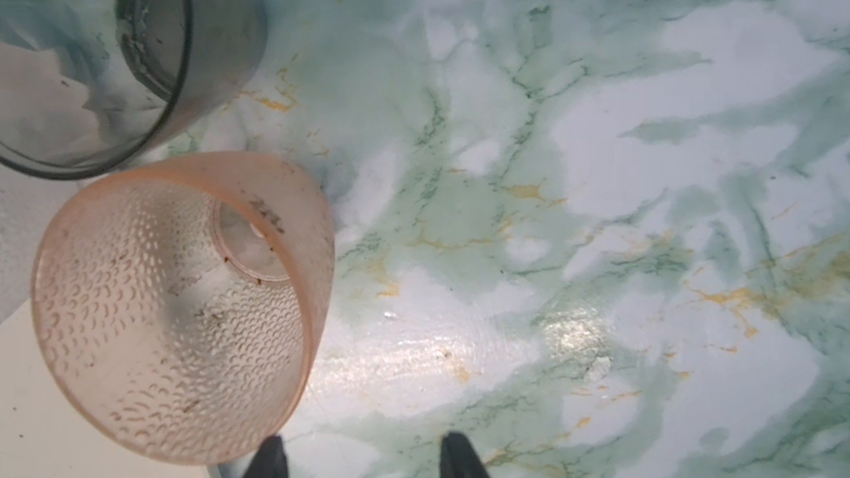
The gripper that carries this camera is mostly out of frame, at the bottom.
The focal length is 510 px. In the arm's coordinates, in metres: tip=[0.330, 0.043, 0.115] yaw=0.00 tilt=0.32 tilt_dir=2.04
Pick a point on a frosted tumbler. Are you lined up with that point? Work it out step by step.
Frosted tumbler: pixel (124, 295)
Where the gripper would land: (393, 256)
Error right in the image ~ -0.082 m
Error up in the image ~ 0.001 m
Image right, in the arm's axes = (cos(yaw), sin(yaw)) = (cos(0.00), sin(0.00)) = (1.000, 0.000)
Image up, in the arm's axes = (-sin(yaw), cos(yaw)) = (0.000, 1.000)
Move = error right * image right + error up * image up = -0.082 * (1.000, 0.000) + 0.001 * (0.000, 1.000) = (-0.082, 0.001) m
Goal = tip + move = (0.330, 0.043) + (-0.082, 0.001) = (0.248, 0.044) m
Length of the move = sqrt((-0.082)**2 + 0.001**2) = 0.082 m
Lined up (within 0.02 m)? 0.082 >= 0.02, so no
